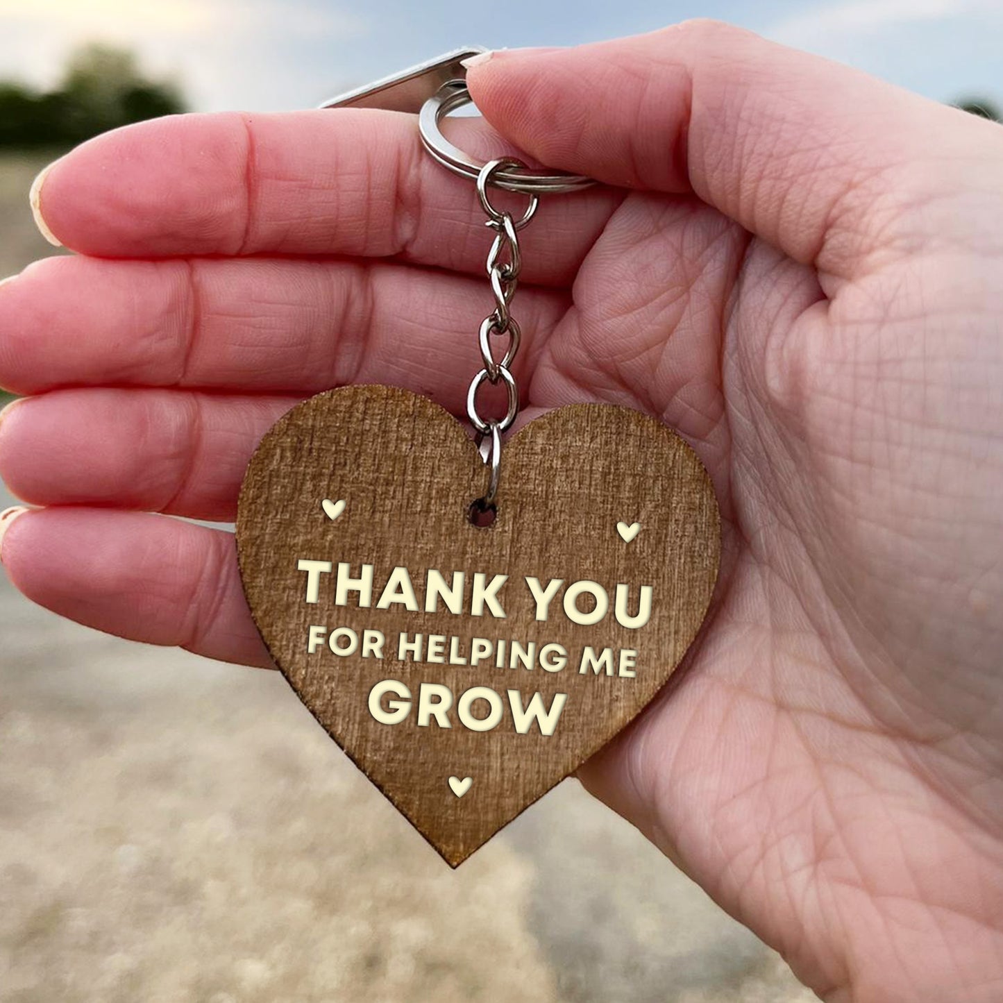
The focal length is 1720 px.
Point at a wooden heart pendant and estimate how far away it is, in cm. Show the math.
Position in the image: (473, 599)
Endpoints: (241, 575), (706, 607)
Size in pixels = sqrt((706 - 241)^2 + (607 - 575)^2) = 466 px
Real size ≈ 5.4 cm
Depth = focal length * real size / size in pixels = 1720 * 5.4 / 466 = 19.9 cm
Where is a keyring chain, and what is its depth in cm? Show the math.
Position in the image: (500, 322)
Endpoints: (491, 506), (506, 157)
Size in pixels = sqrt((506 - 491)^2 + (506 - 157)^2) = 349 px
Real size ≈ 4.2 cm
Depth = focal length * real size / size in pixels = 1720 * 4.2 / 349 = 20.7 cm
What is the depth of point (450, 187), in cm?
21.5
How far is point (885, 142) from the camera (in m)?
0.192
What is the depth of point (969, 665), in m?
0.187
